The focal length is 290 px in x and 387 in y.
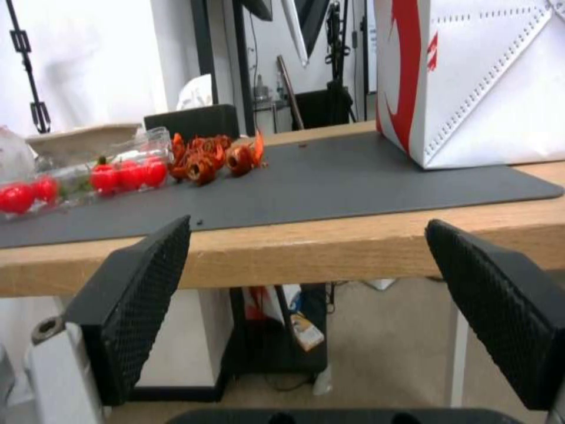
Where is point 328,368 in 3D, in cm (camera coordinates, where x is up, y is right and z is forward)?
(-45.3, 17.1, 110.3)

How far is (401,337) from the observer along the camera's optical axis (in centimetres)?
124.2

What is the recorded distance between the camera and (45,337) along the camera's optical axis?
6.6cm

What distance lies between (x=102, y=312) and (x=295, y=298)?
127.3 centimetres

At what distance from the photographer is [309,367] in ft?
3.530

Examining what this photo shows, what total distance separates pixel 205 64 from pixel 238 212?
32.34 inches

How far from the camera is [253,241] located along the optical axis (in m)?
0.191

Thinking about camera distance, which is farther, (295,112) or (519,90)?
(295,112)

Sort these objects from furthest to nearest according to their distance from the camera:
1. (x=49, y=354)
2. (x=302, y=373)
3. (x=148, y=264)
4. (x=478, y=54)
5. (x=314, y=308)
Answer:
(x=314, y=308) → (x=302, y=373) → (x=478, y=54) → (x=148, y=264) → (x=49, y=354)

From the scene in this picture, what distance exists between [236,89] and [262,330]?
805 mm

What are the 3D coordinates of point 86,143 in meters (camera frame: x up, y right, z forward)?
(0.093, -0.359, 0.510)

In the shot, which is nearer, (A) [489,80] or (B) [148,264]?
(B) [148,264]

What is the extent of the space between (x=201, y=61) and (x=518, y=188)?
94.1 centimetres

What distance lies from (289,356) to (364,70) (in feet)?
6.147

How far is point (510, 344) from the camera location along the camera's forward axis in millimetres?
76

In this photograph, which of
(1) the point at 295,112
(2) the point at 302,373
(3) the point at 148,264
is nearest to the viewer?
(3) the point at 148,264

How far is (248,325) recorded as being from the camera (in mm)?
1291

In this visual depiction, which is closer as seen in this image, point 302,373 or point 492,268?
point 492,268

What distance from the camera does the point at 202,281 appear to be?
0.199 m

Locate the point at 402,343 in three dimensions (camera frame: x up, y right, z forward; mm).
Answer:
(-419, 506, 1216)

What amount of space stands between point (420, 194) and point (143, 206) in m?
0.268

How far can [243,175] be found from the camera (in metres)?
0.368

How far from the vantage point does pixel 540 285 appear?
0.075 meters
